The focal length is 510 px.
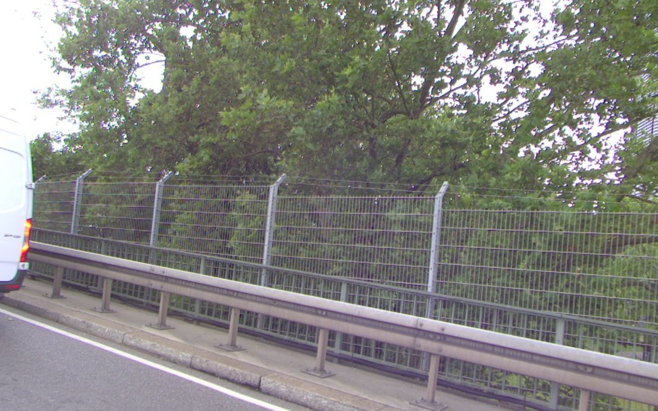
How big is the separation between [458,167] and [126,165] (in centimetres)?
903

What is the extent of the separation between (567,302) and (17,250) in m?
6.64

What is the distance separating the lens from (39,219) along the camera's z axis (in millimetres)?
6710

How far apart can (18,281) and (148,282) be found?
150cm

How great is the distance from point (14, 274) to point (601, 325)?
6.67 m

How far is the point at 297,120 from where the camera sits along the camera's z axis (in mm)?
8245

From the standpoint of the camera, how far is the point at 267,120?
7779 millimetres

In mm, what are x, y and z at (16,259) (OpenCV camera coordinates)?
(-3838, 654, 6462)

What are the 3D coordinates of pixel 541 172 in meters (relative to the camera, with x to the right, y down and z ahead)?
(2.91, -0.44, 6.93)

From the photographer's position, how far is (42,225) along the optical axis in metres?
6.81

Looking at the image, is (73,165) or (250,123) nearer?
(250,123)

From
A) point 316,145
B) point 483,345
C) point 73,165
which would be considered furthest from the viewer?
point 73,165

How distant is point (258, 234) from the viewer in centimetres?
985

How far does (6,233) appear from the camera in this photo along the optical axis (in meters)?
6.33

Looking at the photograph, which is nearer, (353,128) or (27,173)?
(27,173)

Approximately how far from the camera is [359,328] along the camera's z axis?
204 inches

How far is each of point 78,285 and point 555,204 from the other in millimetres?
8027

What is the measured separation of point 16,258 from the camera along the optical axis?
254 inches

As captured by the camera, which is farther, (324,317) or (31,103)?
(31,103)

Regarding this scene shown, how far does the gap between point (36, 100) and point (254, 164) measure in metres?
9.34

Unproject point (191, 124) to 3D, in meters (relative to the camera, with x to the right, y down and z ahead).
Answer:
(-3.22, -1.82, 12.43)

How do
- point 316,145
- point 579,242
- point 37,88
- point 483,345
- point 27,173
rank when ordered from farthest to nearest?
point 37,88 → point 316,145 → point 27,173 → point 579,242 → point 483,345

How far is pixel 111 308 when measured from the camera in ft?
26.3
